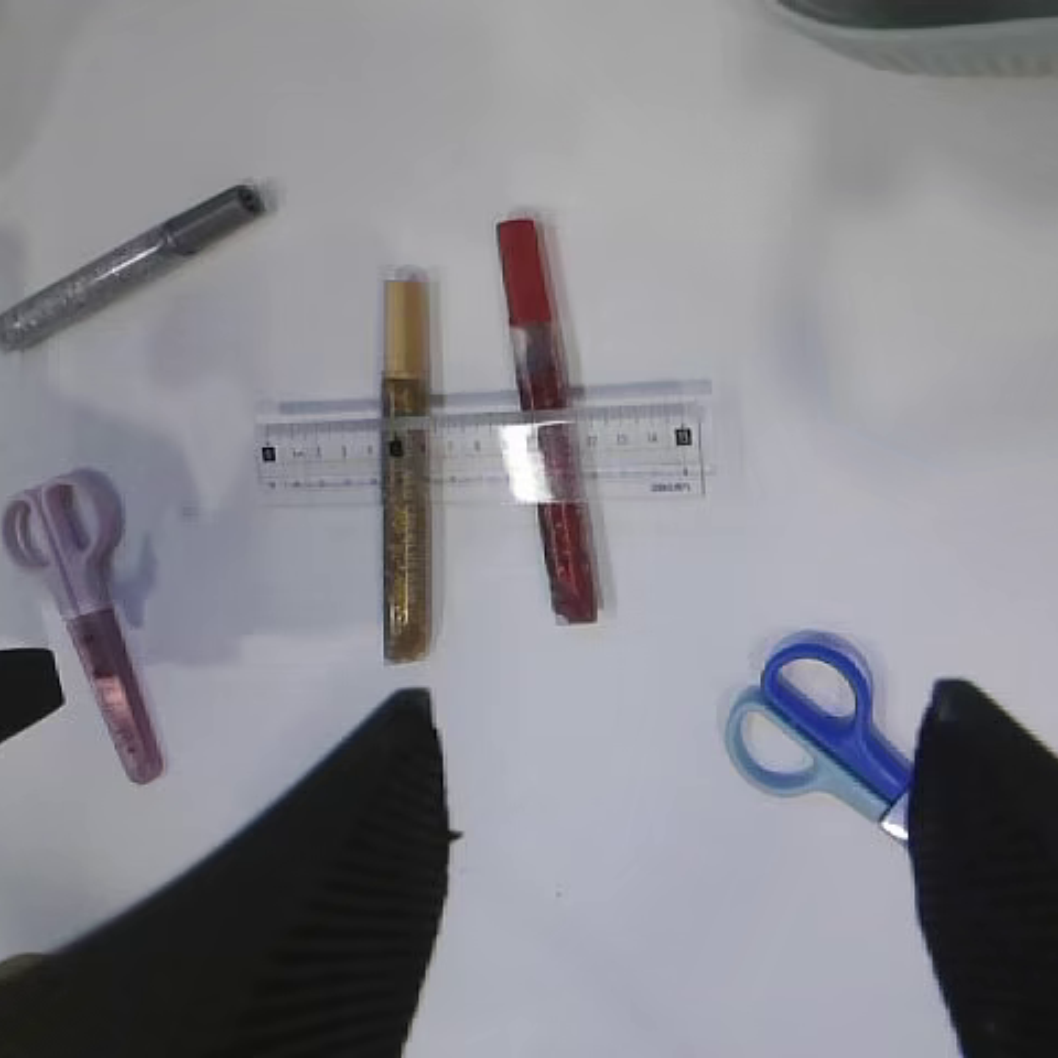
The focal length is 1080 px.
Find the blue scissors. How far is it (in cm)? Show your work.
Position in the image: (856, 765)
Edges: (812, 793), (863, 656)
Size in the image = √((863 − 812)² + (793 − 656)²) = 146 px
Actual size ≈ 4.6 cm
Depth = focal length × actual size / size in the image = 1080 × 4.6 / 146 = 34.0 cm
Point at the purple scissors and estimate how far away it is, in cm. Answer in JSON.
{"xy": [51, 541], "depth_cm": 42.4}
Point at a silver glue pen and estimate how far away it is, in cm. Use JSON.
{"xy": [150, 254], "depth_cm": 38.5}
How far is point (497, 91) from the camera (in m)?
0.35
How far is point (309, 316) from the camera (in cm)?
38.0
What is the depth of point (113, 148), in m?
0.40
